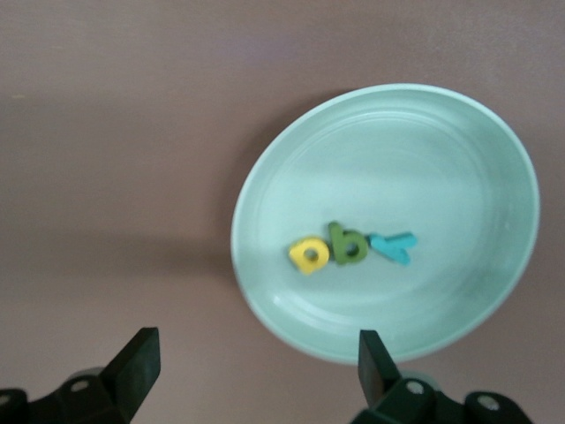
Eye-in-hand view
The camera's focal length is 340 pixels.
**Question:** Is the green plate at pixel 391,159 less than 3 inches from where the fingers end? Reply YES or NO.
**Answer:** NO

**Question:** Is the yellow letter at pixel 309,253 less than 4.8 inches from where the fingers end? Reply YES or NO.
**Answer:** YES

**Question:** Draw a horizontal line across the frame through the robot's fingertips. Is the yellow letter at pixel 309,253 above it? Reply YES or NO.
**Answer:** YES

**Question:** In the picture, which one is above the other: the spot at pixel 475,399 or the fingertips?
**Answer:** the fingertips

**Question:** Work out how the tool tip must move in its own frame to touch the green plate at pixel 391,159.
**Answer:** right by 3.2 inches, up by 3.4 inches, forward by 2.7 inches

